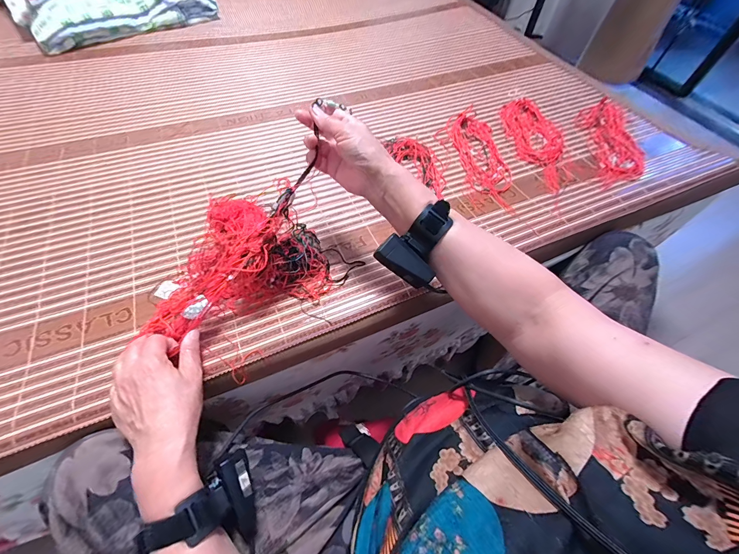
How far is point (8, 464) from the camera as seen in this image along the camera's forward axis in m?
0.338

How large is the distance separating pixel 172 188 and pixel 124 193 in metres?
0.084

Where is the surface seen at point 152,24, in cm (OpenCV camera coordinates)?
(-62.9, -73.0, 91.2)

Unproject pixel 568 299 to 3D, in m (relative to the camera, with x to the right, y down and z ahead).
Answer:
(0.201, 0.023, 0.319)

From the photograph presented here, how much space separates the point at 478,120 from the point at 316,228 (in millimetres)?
473

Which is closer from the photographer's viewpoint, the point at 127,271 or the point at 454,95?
the point at 127,271

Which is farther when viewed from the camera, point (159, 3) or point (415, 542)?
point (159, 3)

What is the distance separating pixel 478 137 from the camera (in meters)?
0.691

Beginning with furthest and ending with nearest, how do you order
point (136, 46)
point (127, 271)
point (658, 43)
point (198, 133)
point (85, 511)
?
point (658, 43), point (136, 46), point (198, 133), point (127, 271), point (85, 511)

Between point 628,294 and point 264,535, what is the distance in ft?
1.882

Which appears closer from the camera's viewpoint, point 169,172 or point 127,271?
point 127,271

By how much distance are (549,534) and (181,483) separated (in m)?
0.295

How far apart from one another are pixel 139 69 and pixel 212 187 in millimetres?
495

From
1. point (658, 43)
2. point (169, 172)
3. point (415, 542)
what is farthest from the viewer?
point (658, 43)

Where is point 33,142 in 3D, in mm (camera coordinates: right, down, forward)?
(-668, -267, 626)

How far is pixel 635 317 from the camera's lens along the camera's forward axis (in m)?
0.464

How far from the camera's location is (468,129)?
2.305 ft

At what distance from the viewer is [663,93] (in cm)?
176.9

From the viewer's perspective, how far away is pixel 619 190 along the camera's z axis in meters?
0.570

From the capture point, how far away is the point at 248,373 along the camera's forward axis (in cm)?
40.3

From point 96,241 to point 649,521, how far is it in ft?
2.299

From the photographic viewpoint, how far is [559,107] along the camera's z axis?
0.757 m

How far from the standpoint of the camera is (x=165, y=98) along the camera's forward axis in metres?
0.738
